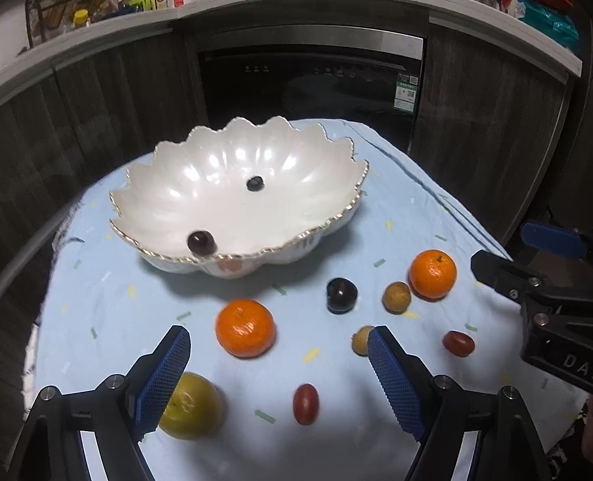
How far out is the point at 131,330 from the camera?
0.635 ft

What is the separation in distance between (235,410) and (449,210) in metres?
0.327

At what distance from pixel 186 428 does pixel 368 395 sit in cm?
12.6

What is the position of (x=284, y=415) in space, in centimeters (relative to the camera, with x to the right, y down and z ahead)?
(-0.6, 12.1, 15.2)

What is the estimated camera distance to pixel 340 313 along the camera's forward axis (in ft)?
0.698

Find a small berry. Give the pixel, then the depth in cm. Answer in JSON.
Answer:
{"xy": [255, 183], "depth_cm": 32.3}

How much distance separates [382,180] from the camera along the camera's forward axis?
13.81 inches

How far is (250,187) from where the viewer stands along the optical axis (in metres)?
0.324

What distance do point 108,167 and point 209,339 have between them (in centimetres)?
57.6

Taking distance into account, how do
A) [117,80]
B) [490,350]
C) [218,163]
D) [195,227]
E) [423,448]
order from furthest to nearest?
1. [117,80]
2. [218,163]
3. [195,227]
4. [490,350]
5. [423,448]

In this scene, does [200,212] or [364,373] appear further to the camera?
[200,212]

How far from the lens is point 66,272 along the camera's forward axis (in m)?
0.232

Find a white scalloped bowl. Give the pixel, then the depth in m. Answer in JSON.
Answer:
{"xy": [180, 207], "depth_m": 0.308}

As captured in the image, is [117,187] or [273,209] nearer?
[273,209]

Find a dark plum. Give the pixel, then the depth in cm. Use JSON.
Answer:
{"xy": [341, 295], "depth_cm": 20.3}

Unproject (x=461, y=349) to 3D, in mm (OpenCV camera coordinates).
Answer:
(138, 86, 171)

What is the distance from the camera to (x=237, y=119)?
1.184 ft

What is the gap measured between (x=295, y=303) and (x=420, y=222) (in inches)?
7.16

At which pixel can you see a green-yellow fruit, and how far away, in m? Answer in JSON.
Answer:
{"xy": [192, 405], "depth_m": 0.121}

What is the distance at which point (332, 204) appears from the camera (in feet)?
0.927

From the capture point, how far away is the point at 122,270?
0.794ft
